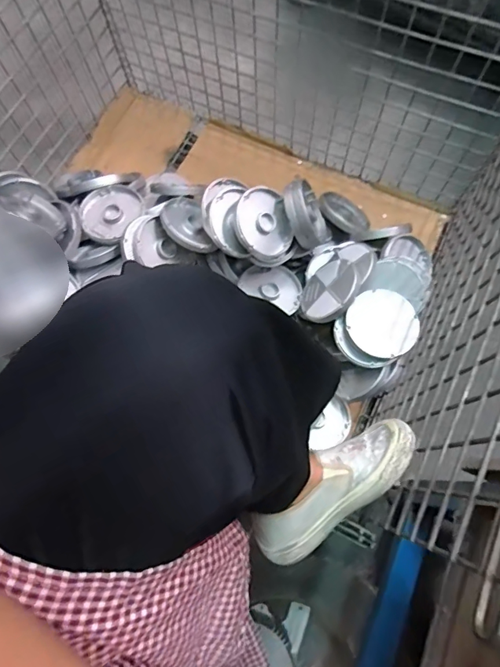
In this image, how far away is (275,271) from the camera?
99.9 cm

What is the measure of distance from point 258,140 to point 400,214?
0.43 metres

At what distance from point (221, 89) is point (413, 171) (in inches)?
20.63

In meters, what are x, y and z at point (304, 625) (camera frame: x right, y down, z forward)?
(0.106, 0.567, 0.839)

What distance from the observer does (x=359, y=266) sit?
0.88m

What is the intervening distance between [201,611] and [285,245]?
28.00 inches

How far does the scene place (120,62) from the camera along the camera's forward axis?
1168mm

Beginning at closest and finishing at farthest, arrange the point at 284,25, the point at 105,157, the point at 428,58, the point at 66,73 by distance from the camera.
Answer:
the point at 428,58 → the point at 284,25 → the point at 66,73 → the point at 105,157

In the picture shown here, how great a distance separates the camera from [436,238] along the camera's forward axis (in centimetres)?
107.3

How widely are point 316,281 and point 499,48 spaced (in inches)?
19.91

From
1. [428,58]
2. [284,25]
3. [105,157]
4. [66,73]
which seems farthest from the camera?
[105,157]

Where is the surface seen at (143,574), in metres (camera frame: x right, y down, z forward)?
(-0.063, 0.143, 0.257)

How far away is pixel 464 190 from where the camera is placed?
3.384ft

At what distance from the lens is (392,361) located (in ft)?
2.76

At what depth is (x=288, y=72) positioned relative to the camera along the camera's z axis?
0.97m

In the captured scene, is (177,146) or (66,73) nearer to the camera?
(66,73)

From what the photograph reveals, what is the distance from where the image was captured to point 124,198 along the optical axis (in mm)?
969

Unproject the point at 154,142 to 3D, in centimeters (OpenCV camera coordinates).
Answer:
(-26.6, -53.2, 120.4)

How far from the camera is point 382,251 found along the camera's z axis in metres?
0.93

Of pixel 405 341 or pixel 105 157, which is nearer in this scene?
pixel 405 341

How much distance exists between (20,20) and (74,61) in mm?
173

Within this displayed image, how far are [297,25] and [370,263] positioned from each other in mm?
504
